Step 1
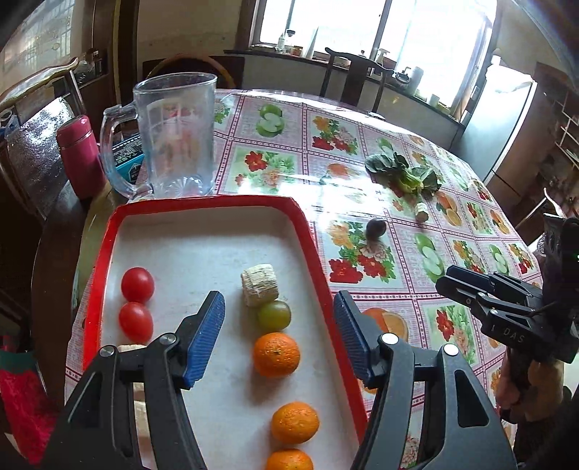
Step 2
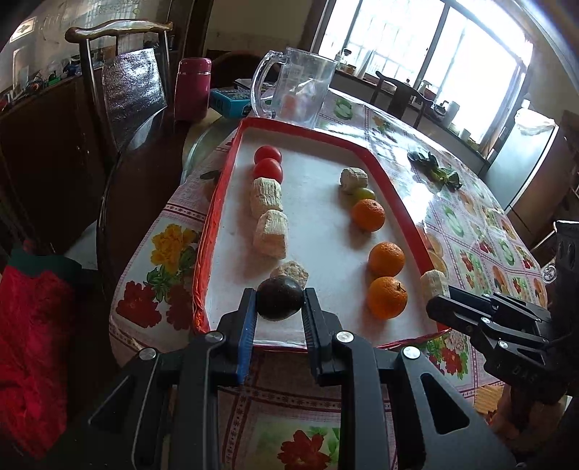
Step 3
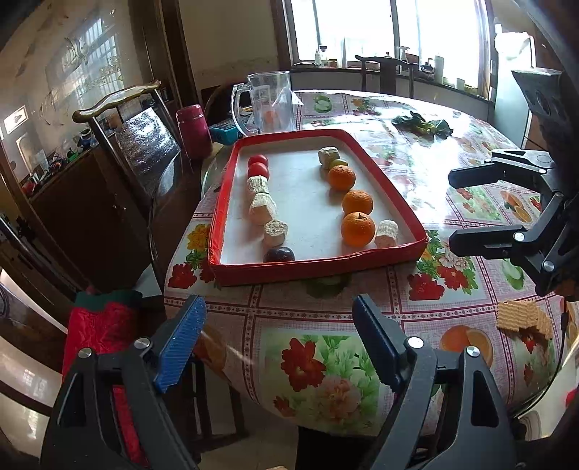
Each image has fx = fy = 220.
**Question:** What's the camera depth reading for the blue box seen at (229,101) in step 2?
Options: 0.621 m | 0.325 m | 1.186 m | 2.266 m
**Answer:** 0.325 m

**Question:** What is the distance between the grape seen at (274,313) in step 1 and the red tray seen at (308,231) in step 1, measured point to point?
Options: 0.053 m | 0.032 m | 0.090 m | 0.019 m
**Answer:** 0.090 m

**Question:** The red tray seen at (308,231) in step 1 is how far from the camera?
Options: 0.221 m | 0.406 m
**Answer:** 0.221 m

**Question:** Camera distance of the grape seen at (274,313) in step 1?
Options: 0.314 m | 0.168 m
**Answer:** 0.168 m

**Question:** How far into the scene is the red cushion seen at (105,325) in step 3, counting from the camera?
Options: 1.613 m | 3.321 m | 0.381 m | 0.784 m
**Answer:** 0.381 m

